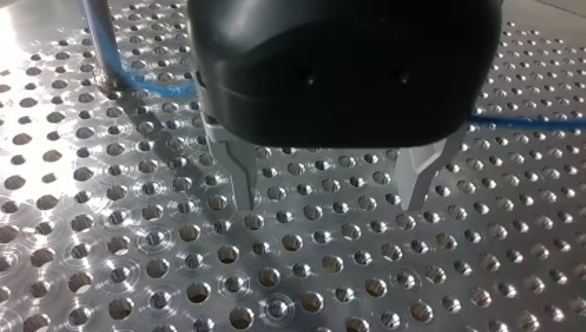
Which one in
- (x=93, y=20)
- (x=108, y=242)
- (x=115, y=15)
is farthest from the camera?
(x=115, y=15)

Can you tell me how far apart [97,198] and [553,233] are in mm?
217

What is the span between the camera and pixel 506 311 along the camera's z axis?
177 mm

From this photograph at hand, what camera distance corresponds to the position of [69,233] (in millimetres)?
176

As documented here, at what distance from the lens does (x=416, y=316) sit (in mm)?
172

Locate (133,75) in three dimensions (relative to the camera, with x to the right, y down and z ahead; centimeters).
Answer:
(-9.7, -6.1, 24.9)

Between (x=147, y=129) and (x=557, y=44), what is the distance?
0.32 metres

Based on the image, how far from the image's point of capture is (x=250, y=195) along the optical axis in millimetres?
164

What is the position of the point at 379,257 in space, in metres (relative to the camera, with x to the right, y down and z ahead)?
(0.036, 0.035, 0.186)

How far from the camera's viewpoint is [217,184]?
202 mm

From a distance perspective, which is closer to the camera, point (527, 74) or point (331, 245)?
point (331, 245)

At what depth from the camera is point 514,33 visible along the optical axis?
1.120ft

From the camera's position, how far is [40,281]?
0.16 m

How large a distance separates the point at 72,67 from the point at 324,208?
172 millimetres

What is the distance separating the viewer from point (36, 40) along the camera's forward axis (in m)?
0.26

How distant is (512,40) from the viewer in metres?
0.33

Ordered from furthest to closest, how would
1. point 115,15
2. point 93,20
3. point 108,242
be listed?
point 115,15 > point 93,20 > point 108,242

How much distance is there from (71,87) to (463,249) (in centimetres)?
22.3

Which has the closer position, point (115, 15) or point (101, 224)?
point (101, 224)

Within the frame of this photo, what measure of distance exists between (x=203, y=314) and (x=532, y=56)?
30.4 cm

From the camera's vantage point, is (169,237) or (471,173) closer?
(169,237)

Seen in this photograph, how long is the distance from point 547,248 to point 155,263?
0.590 feet

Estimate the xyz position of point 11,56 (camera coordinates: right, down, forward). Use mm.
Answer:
(-169, -73, 248)
